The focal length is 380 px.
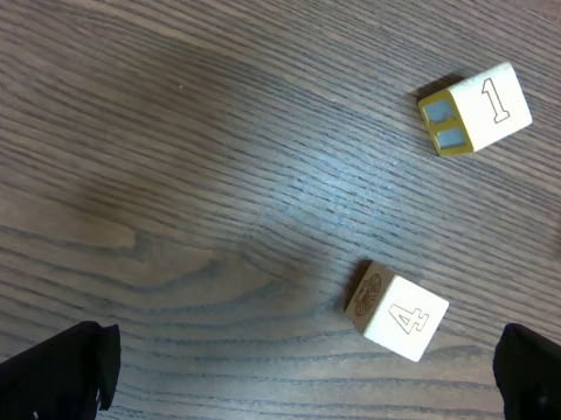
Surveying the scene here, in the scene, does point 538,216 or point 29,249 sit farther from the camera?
point 538,216

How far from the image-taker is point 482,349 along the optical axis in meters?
0.199

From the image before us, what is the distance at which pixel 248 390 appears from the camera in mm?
187

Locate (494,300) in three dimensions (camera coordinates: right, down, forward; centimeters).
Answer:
(11.5, 4.9, 19.8)

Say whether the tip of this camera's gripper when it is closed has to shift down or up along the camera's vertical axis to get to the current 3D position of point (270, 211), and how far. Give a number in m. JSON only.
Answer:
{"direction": "up", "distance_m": 0.033}

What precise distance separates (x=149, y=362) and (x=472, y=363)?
167 millimetres

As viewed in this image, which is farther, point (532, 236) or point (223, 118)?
point (532, 236)

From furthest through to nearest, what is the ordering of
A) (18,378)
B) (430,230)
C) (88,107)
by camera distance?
(430,230)
(88,107)
(18,378)

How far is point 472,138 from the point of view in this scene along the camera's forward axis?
15.9cm

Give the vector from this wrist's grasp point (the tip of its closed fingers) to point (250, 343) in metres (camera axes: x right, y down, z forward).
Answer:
(-0.017, 0.031, 0.090)

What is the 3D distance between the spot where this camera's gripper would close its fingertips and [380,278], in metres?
0.086

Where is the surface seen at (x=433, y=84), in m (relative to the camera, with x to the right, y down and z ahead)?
(0.076, -0.063, 0.187)

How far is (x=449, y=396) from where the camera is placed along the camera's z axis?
0.199 metres

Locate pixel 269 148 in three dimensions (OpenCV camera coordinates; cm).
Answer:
(-0.5, -2.9, 18.0)

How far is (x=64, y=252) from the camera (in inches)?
6.82

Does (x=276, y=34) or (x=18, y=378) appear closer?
(x=18, y=378)

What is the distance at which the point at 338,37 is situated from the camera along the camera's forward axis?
18.0 centimetres

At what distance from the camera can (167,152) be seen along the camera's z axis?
0.576 ft

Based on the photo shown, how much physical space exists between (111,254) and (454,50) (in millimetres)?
193

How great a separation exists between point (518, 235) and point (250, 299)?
0.145m

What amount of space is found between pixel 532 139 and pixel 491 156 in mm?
25

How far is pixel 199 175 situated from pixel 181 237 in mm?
30

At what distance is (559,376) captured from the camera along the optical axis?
6.7cm

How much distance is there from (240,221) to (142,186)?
4.7 cm

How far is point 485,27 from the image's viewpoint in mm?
188

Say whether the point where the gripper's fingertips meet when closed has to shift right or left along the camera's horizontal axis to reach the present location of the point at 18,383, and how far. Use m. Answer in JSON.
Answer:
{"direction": "left", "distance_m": 0.051}

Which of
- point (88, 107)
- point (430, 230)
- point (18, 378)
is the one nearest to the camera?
point (18, 378)
